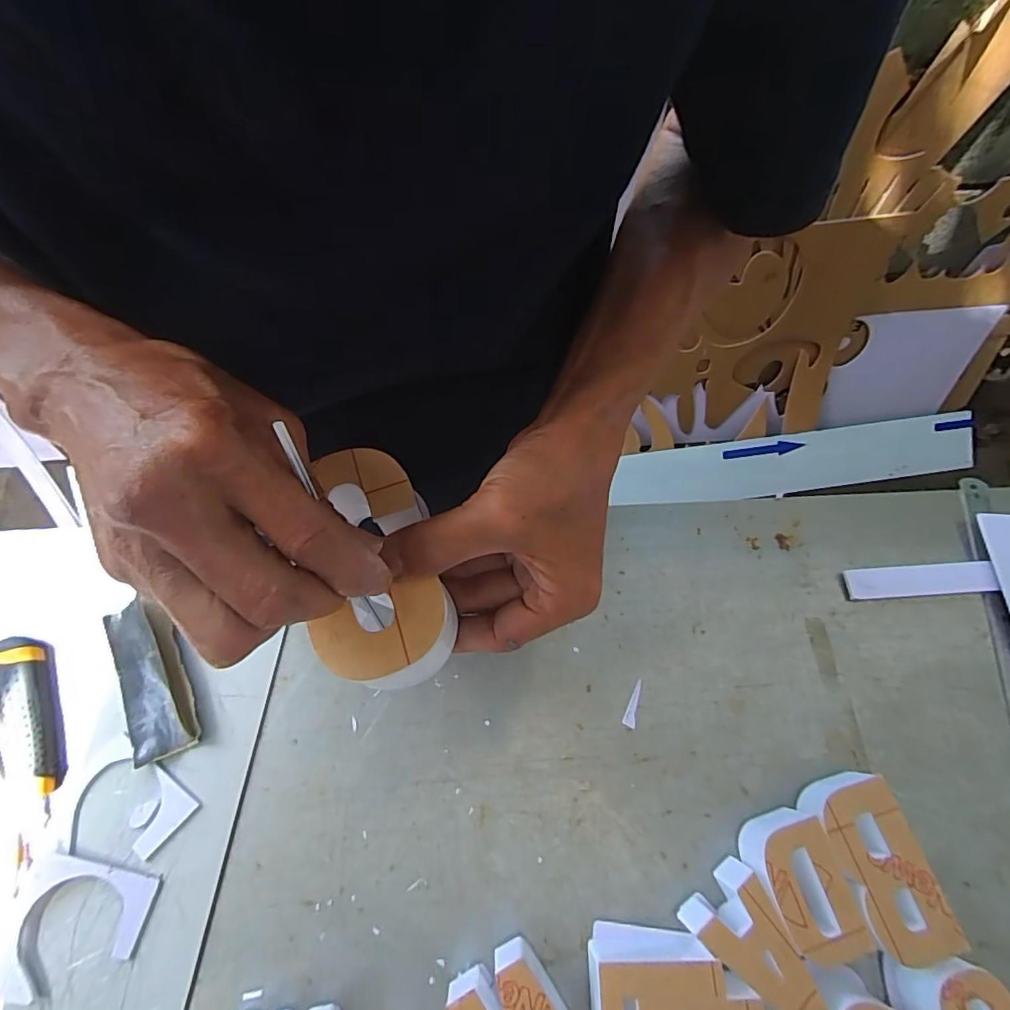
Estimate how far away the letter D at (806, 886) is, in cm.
38.4
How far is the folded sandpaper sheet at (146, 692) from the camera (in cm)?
43.4
